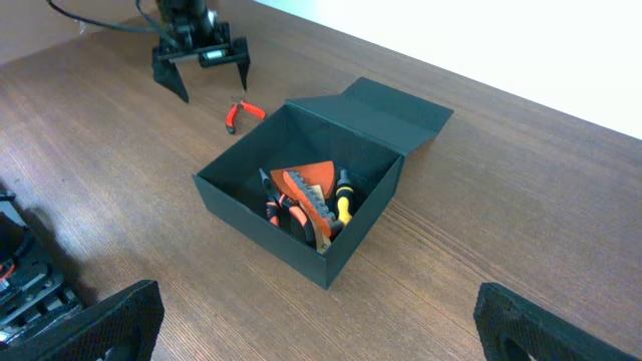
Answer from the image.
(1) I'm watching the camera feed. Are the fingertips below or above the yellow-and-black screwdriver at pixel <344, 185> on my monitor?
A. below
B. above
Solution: A
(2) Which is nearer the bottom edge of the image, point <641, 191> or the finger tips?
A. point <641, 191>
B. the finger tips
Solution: B
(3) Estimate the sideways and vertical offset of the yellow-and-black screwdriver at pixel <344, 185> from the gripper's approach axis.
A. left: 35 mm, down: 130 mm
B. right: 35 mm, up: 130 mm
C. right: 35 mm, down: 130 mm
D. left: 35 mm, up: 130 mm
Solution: C
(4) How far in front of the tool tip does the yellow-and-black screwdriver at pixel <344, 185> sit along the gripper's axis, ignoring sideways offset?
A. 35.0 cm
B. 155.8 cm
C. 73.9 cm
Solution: A
